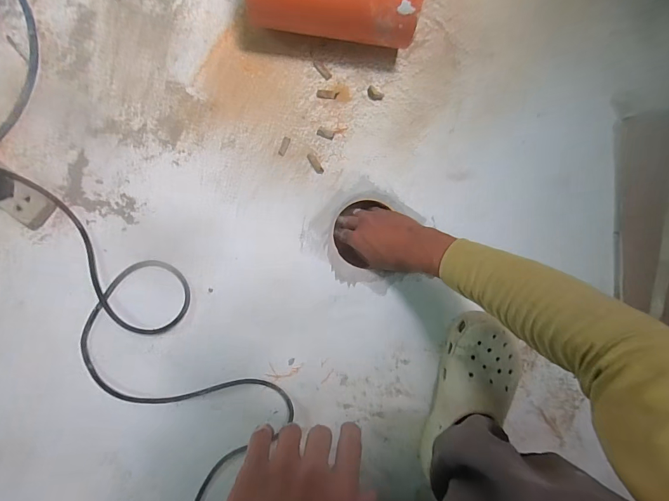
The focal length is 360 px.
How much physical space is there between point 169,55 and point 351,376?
52.6cm

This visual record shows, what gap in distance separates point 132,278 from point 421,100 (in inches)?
19.06

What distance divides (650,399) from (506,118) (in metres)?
0.428

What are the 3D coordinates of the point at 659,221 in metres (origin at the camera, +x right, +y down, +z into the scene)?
(0.520, -0.046, 0.570)

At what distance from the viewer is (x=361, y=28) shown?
17.47 inches

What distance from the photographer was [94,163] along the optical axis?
1.618ft

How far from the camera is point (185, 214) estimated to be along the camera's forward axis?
502 mm

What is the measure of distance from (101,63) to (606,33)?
28.52 inches

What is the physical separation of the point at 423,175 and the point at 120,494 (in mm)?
625

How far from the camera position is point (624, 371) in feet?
0.836

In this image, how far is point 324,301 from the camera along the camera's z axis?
52.2cm

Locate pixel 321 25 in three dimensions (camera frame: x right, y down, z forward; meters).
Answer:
(-0.016, -0.279, 0.441)

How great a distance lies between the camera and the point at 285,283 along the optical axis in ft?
1.696

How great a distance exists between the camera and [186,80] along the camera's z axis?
0.499 metres

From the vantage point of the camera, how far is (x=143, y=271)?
493 millimetres

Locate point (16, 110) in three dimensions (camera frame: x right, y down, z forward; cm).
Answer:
(-42.8, -18.8, 48.0)

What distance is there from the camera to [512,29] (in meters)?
0.523

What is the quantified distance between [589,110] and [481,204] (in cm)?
21.8
